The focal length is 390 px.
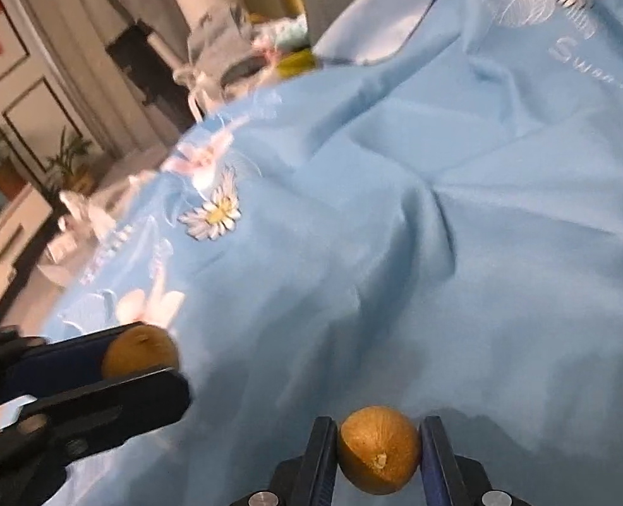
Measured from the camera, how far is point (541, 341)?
14.1 cm

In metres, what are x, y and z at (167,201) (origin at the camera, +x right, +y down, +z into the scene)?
(-0.125, -0.048, 0.320)

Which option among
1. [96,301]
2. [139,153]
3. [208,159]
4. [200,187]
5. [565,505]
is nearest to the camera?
[565,505]

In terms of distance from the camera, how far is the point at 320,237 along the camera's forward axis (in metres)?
0.21

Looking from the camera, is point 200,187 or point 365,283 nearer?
point 365,283

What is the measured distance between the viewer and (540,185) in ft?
0.55

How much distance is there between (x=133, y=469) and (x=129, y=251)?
0.20 meters

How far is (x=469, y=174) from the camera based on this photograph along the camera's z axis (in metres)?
0.20

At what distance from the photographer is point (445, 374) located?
0.15 metres

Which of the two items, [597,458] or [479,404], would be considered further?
[479,404]

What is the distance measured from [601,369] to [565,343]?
2.0 cm

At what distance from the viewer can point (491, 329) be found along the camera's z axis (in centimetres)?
15.5

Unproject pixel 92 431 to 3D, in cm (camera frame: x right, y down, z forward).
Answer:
(-5.9, 4.2, 8.1)

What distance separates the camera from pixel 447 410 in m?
0.14

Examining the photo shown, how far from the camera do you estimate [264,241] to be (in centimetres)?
24.6

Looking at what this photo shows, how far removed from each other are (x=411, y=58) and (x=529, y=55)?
120 millimetres

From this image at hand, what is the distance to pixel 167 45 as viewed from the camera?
1.08 meters

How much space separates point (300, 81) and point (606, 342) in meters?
0.44

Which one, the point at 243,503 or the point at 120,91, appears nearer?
the point at 243,503

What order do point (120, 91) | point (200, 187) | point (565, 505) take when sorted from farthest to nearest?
point (120, 91), point (200, 187), point (565, 505)

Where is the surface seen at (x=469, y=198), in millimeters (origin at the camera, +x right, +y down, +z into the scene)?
(76, -29, 180)

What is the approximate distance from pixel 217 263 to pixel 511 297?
18.0cm

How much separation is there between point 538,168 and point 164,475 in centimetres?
25.0
